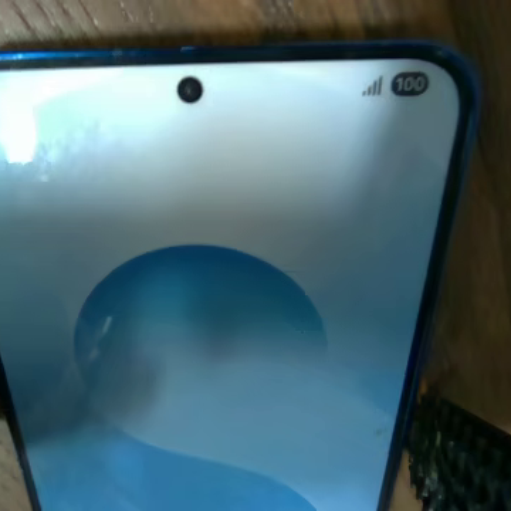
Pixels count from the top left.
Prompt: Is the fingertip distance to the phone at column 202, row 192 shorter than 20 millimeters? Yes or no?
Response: No

